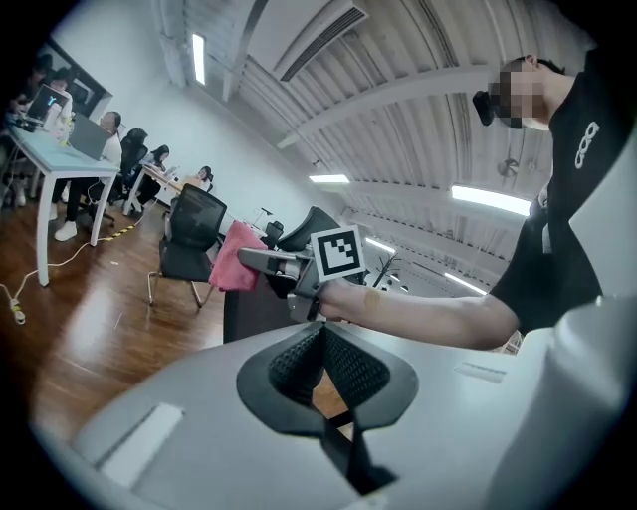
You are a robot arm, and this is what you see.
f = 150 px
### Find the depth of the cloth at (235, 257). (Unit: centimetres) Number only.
22.6

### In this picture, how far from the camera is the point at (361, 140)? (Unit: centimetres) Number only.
212.0

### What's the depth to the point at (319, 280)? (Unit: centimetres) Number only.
19.3

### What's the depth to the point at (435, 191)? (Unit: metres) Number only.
2.023

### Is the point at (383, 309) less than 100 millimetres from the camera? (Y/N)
N

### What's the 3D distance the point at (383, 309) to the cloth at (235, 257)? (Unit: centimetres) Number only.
24.7

